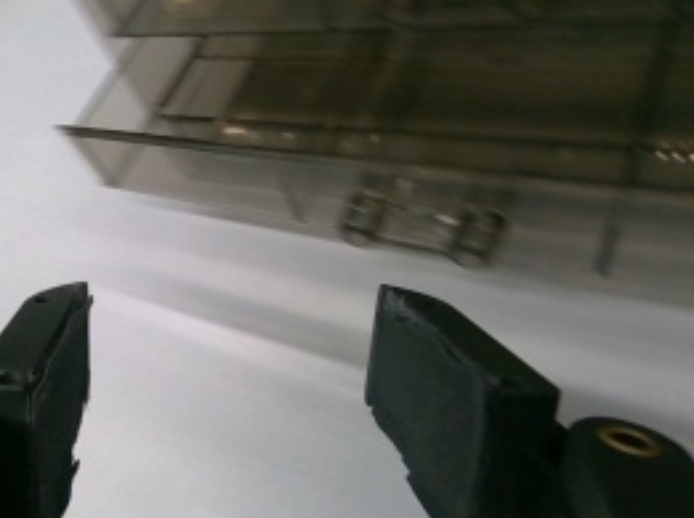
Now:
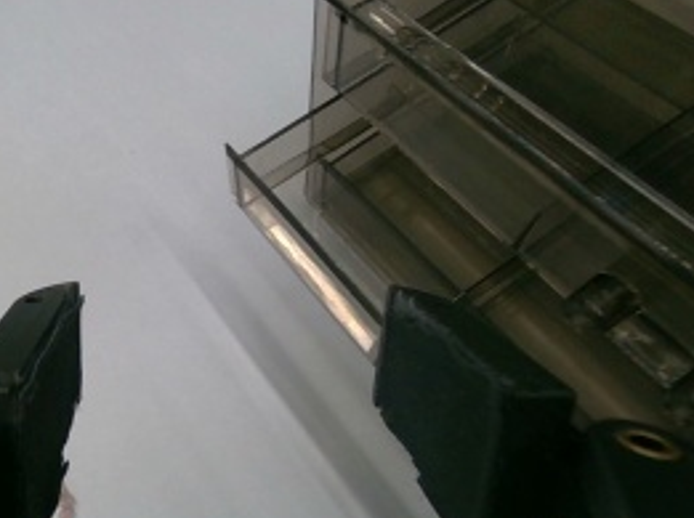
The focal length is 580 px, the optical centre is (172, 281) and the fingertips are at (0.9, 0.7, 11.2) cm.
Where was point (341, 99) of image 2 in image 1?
[146, 40]
